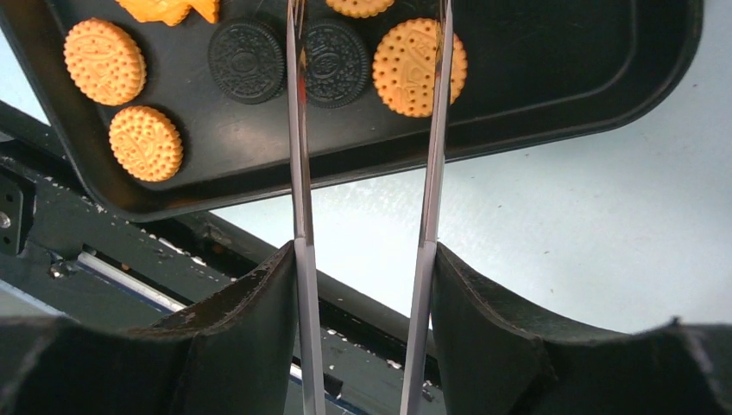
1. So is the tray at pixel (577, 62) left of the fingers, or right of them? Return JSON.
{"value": "right"}
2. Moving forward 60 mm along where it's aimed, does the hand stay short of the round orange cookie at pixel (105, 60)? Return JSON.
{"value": true}
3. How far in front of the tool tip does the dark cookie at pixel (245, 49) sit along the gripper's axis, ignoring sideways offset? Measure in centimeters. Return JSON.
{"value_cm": 11.3}
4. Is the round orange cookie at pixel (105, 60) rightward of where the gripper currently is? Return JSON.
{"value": false}
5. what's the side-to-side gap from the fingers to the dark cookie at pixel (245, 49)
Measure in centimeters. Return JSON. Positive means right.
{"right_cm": -6.5}
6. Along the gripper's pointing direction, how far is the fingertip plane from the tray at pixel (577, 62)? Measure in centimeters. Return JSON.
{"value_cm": 9.2}
